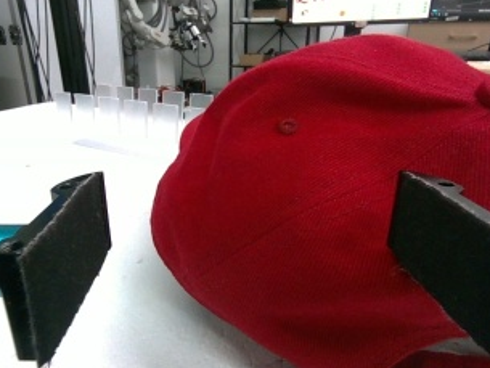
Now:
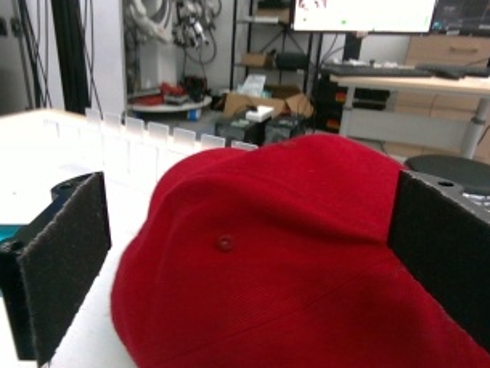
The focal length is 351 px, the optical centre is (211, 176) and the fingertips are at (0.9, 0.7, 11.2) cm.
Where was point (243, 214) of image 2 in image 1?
[302, 96]
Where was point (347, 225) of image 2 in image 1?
[424, 92]
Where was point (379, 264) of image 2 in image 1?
[474, 122]
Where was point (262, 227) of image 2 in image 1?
[326, 106]
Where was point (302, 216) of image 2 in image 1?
[372, 87]
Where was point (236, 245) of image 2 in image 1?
[301, 126]
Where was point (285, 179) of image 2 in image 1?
[349, 55]
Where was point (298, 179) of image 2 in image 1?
[362, 55]
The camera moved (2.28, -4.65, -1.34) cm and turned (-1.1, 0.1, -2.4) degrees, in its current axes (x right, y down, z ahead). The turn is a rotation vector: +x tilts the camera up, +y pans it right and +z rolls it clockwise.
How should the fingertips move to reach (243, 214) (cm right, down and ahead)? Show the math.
Match in image 1: (302, 96)
Lens distortion: small
Without the rotation = (302, 96) rotated by (1.1, -0.1, 2.4) degrees = (305, 93)
Parallax in y = 93 - 214 = -121 px
Pixels from centre = 93 - 176 = -83 px
Depth = (focal length * move down - pixels from centre * move ahead) / parallax = (351 * (-4.65) - (-83) * (-1.34)) / (-121) = (-1632.15 - 111.22) / (-121) = -1743.37 / (-121) = 14.4 cm
Right of the camera = (x - centre x) * depth / focal length = (243 - 211) * 14.4 / 351 = 1.3 cm
Down from the camera = (y - centre y) * depth / focal length = (214 - 176) * 14.4 / 351 = 1.6 cm
Offset = (right, down, depth) - fingertips = (1.3, 1.6, 14.4) - (0.9, 0.7, 11.2) = (0.4, 0.9, 3.2) cm
Would the fingertips close on that exact spot? no
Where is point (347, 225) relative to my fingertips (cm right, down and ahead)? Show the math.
Match in image 1: (424, 92)
Lens distortion: small
Without the rotation = (424, 92) rotated by (1.1, -0.1, 2.4) degrees = (428, 94)
Parallax in y = 94 - 225 = -131 px
Pixels from centre = 94 - 176 = -82 px
Depth = (focal length * move down - pixels from centre * move ahead) / parallax = (351 * (-4.65) - (-82) * (-1.34)) / (-131) = (-1632.15 - 109.88) / (-131) = -1742.03 / (-131) = 13.3 cm
Right of the camera = (x - centre x) * depth / focal length = (347 - 211) * 13.3 / 351 = 5.2 cm
Down from the camera = (y - centre y) * depth / focal length = (225 - 176) * 13.3 / 351 = 1.9 cm
Offset = (right, down, depth) - fingertips = (5.2, 1.9, 13.3) - (0.9, 0.7, 11.2) = (4.3, 1.2, 2.1) cm
Would the fingertips close on that exact spot? no
